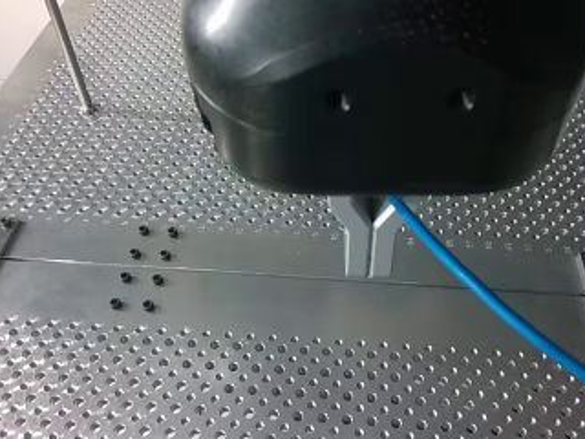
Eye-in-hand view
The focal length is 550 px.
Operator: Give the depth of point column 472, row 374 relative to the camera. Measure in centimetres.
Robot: about 46.7 centimeters
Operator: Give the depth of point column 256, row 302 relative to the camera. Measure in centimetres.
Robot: about 52.5 centimeters
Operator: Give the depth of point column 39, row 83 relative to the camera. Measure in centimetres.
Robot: about 76.8 centimeters
